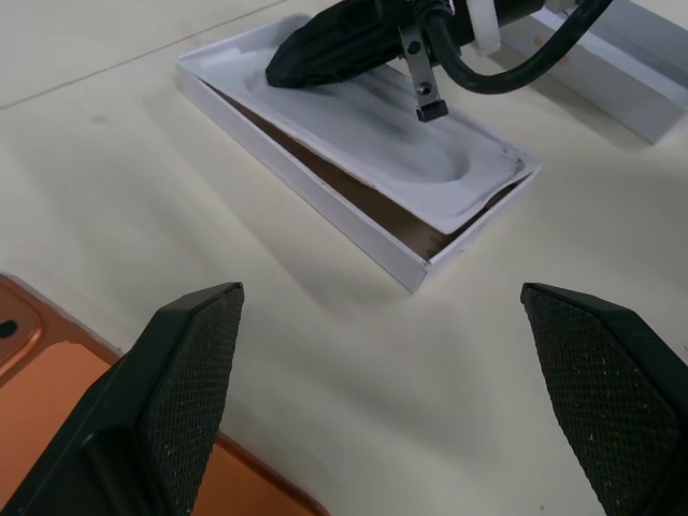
Question: what is distance of the white insert at (376,133) to the camera
Answer: 0.220 meters.

Question: Estimate the distance from the camera to the white box at (313,177).
Answer: 0.194 meters.

Question: If I'm looking through this camera, how far away is the spot at pixel (187,73)?
Answer: 0.235 meters.

Question: From the white insert at (376,133), how far is the white box at (313,177)?
Answer: 0.049 meters.

Question: Give me the range from the camera to the spot at pixel (149,86).
Answer: 0.246 meters.

Question: What is the depth value of the spot at pixel (415,313)?
Answer: 0.175 meters.

Question: Of the spot at pixel (593,469) and the spot at pixel (337,106), which is a longer way from the camera?
Answer: The spot at pixel (337,106).

